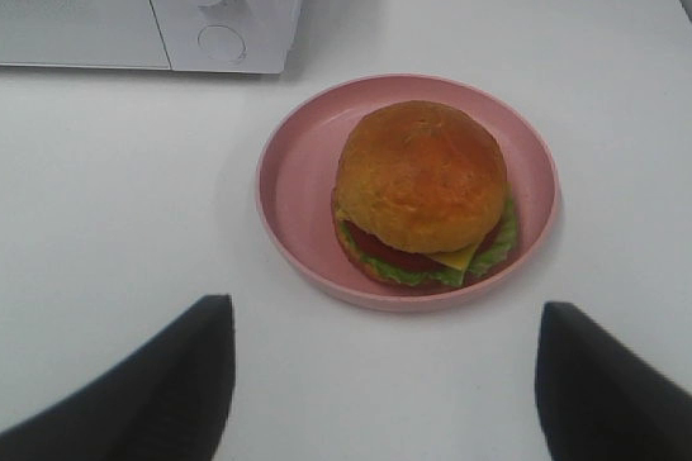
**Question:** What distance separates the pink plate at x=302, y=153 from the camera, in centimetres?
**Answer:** 46.5

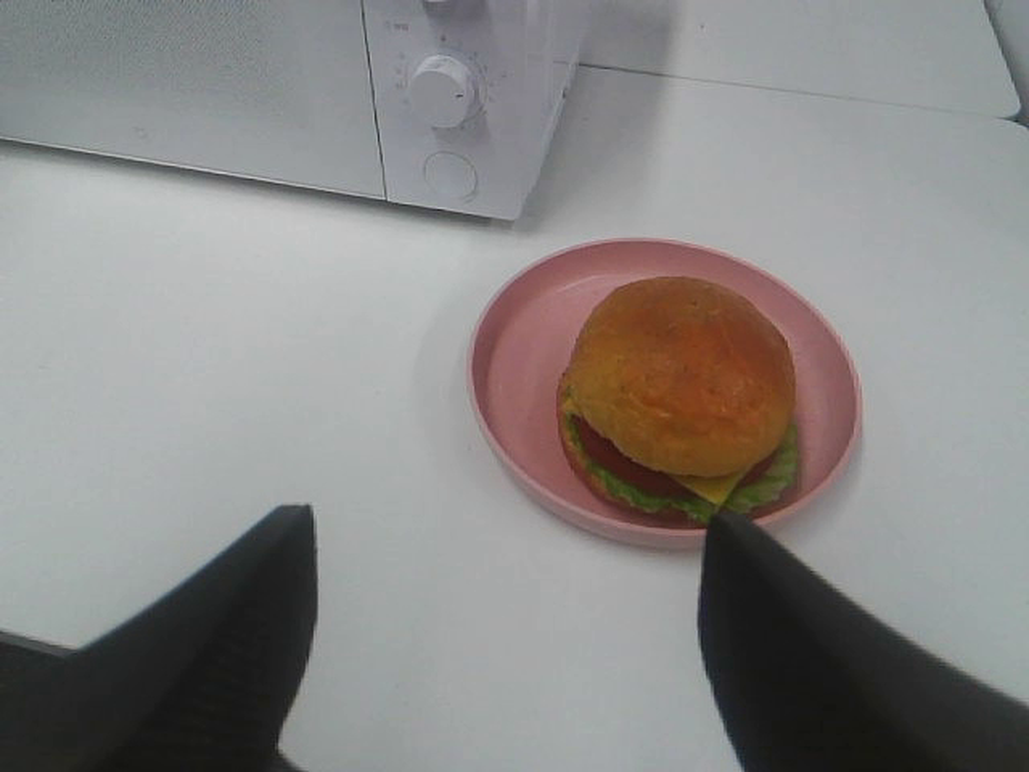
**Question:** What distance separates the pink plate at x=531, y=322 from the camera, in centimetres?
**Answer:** 47.1

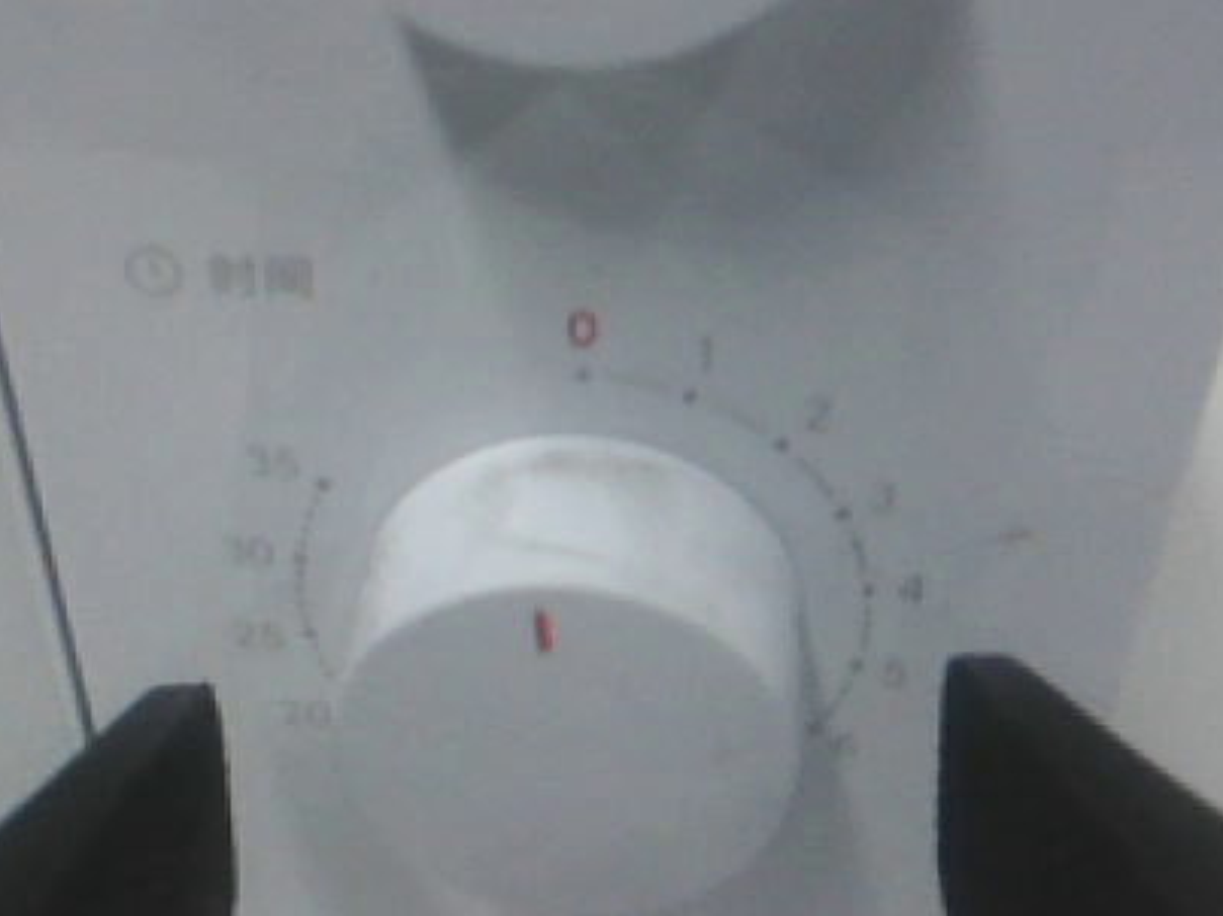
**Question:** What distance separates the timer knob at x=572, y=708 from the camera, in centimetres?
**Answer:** 11.0

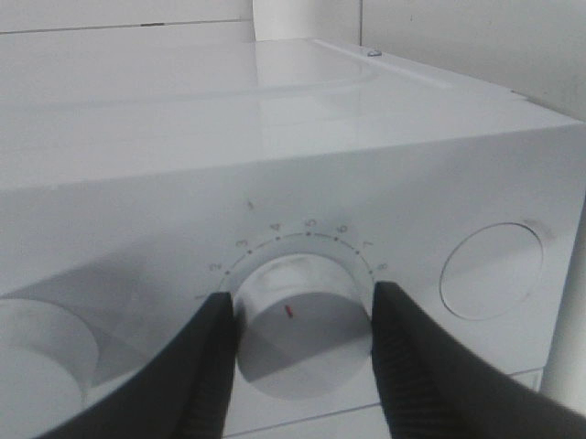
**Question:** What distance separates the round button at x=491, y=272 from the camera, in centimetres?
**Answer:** 14.4

